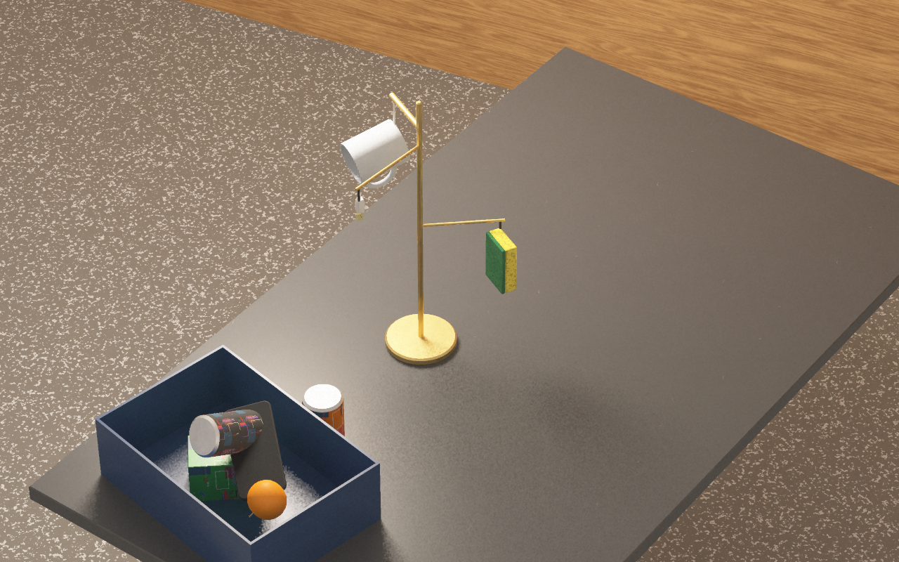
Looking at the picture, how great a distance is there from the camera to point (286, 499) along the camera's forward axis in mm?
4345

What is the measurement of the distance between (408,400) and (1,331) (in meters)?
1.702

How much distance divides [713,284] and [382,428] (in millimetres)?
672

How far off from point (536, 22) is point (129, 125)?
985 millimetres

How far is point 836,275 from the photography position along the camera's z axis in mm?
4929

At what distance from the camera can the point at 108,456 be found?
4.495 metres

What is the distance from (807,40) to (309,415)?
2.248m

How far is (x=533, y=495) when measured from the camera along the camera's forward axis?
4510 millimetres

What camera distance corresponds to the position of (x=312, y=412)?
4482mm

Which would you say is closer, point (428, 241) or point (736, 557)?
point (428, 241)

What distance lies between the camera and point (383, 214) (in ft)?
16.595

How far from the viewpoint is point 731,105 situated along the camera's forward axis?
654.6cm

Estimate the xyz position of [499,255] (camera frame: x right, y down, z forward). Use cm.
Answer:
(8.1, -4.1, 459.8)

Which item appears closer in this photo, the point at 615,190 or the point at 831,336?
the point at 831,336

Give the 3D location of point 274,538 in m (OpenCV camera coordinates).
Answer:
(-0.264, 0.388, 4.292)

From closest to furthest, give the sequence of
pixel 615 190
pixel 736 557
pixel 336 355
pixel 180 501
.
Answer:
1. pixel 180 501
2. pixel 336 355
3. pixel 615 190
4. pixel 736 557

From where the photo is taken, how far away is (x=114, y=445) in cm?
446.2
